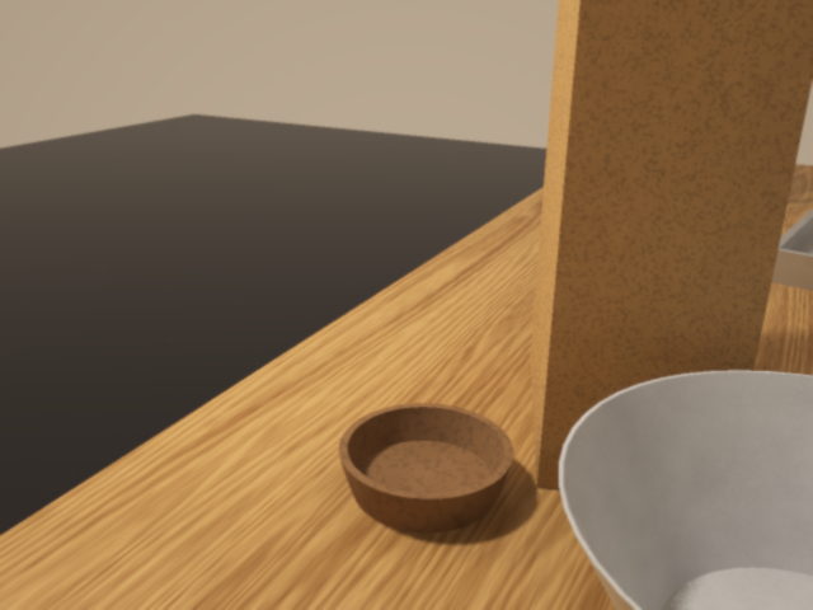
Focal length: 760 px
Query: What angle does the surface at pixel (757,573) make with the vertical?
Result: 88°
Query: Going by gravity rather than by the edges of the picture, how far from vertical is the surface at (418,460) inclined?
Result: 90°
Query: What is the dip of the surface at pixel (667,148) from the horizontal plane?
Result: 90°
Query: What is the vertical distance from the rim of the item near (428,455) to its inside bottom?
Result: 0.5 in
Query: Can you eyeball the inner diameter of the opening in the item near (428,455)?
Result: 2.2 in
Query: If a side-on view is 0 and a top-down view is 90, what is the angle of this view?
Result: 22°
